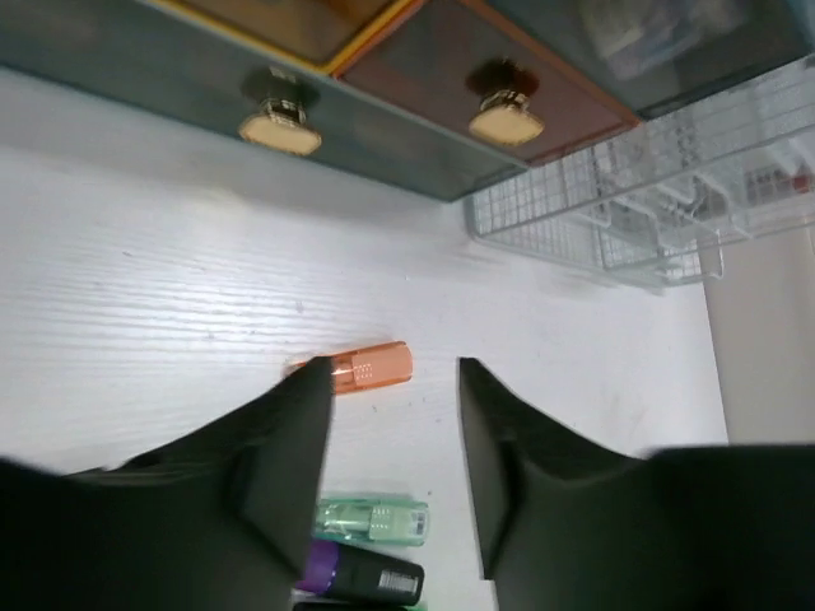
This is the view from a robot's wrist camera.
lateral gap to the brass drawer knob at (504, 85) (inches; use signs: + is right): 2
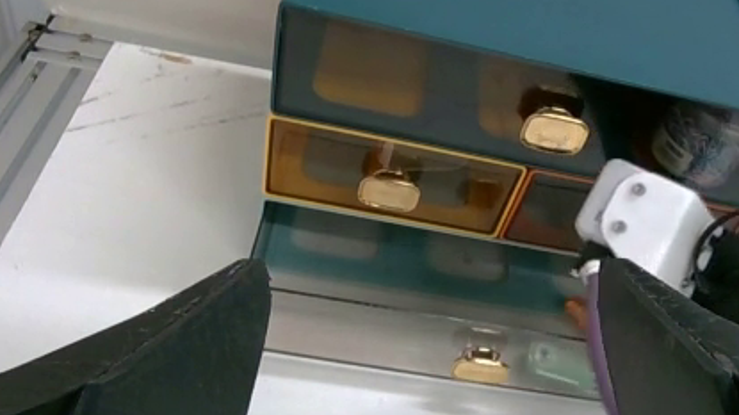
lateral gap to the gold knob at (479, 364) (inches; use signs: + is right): 1
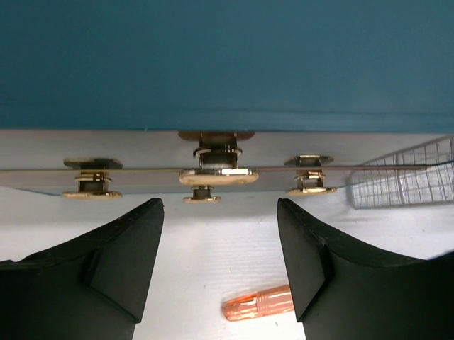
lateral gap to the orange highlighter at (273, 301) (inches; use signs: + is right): 2
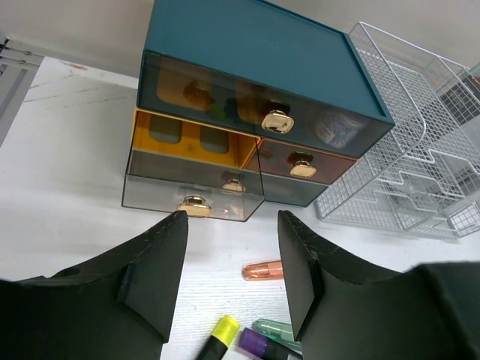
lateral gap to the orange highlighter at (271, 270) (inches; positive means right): 2
